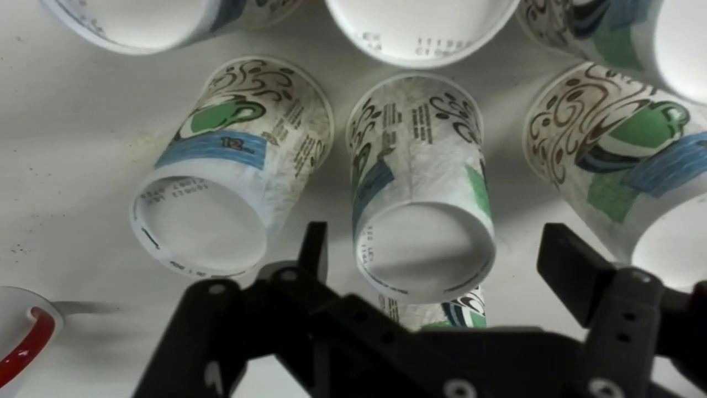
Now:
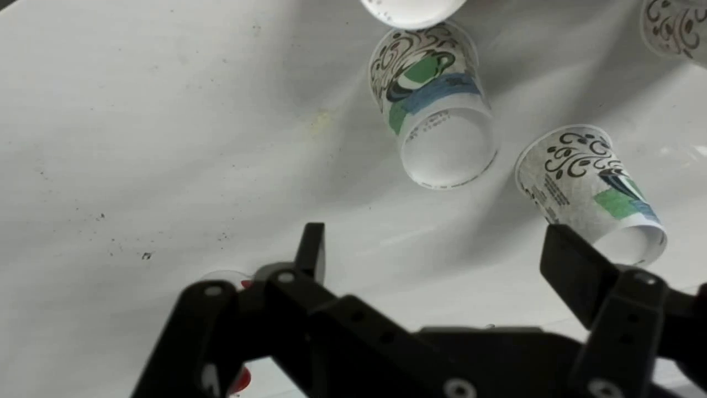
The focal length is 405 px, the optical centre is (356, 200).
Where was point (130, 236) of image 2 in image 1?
out of view
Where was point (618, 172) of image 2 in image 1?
[465, 302]
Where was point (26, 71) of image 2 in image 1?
out of view
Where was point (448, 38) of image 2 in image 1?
[279, 89]
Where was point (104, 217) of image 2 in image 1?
out of view
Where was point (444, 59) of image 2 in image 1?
[245, 112]
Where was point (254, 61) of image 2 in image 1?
[55, 50]
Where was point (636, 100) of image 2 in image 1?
[514, 221]
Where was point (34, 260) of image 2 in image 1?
out of view
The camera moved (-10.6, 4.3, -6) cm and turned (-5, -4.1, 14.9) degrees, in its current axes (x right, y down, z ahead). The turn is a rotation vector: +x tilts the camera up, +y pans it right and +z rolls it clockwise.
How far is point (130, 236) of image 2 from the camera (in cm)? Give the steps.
Match in image 1: out of view, so can't triangulate
Depth by eye ≈ 42.7 cm
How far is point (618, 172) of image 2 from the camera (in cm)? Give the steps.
Match in image 1: (465, 302)
Lens distortion: small
Corrected for the turn = (465, 302) rotated by (5, 4.1, -14.9) degrees = (513, 232)
Parallax in x = 513 - 618 = -105 px
Pixels from centre = 513 - 356 = 157 px
Depth = (focal length * move right - pixels from centre * move ahead) / parallax = (405 * (-10.6) - 157 * (-6)) / (-105) = (-4293 - (-942)) / (-105) = -3351 / (-105) = 31.9 cm
